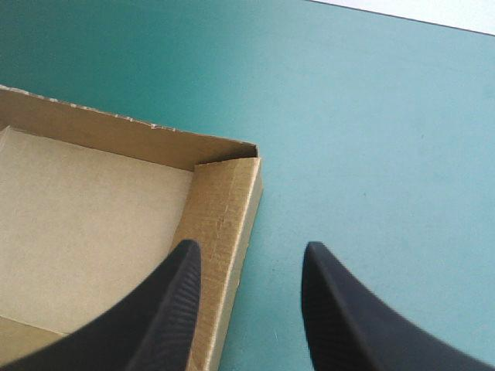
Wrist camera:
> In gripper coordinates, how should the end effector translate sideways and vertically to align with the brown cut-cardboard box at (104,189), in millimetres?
148 millimetres to the left, then 87 millimetres down.
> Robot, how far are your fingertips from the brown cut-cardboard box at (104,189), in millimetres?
Roughly 307 millimetres.
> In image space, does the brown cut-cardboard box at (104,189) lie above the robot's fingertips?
Yes.
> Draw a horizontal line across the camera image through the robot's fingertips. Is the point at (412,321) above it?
No.
